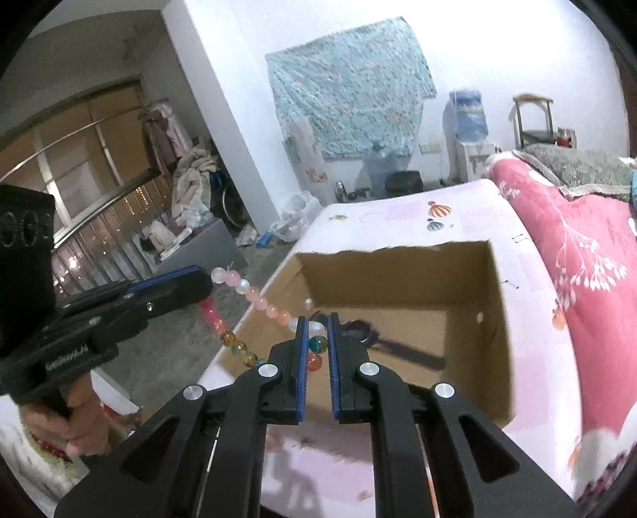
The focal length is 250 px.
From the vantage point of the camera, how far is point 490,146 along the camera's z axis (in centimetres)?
127.7

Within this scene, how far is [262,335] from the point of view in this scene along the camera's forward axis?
0.322 m

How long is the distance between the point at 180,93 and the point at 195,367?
2561 mm

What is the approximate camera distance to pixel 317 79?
5.164 feet

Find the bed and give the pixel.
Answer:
(565, 247)

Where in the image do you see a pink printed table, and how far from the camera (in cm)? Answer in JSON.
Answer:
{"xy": [470, 215], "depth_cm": 48.4}

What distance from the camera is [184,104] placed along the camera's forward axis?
74.15 inches

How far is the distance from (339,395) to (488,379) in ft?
0.769

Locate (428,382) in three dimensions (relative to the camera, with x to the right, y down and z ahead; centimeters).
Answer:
(13.9, 14.6, 25.3)

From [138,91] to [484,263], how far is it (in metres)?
3.293

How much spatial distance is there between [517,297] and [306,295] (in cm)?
34.9

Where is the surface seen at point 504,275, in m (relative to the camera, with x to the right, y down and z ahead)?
(0.309, 0.019, 0.314)

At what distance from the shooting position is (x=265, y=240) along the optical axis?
6.174ft

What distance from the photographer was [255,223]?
199.9 centimetres

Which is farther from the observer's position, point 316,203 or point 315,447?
point 316,203

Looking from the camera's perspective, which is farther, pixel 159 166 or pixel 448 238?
pixel 159 166

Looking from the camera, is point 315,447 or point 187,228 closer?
point 315,447

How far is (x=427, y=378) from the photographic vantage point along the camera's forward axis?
0.257m

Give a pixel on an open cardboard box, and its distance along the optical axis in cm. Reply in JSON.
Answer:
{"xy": [494, 319], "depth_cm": 21.1}

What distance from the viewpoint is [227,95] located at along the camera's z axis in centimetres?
134.4

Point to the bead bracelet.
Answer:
(255, 297)
